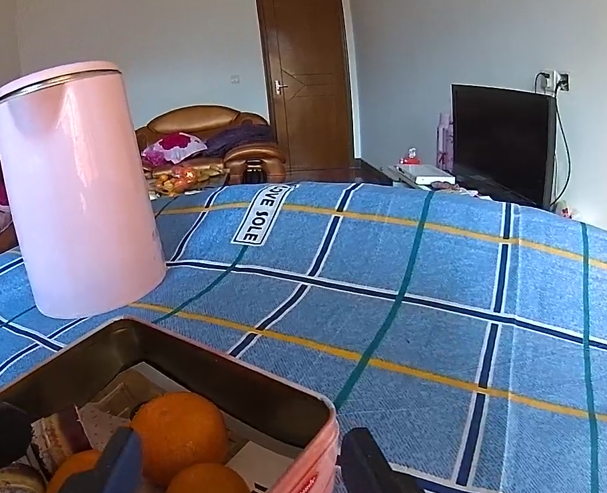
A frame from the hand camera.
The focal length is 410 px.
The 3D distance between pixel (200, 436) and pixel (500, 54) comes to 2.14 meters.
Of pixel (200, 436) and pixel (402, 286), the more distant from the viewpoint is pixel (402, 286).
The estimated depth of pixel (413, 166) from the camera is 2.28 meters.
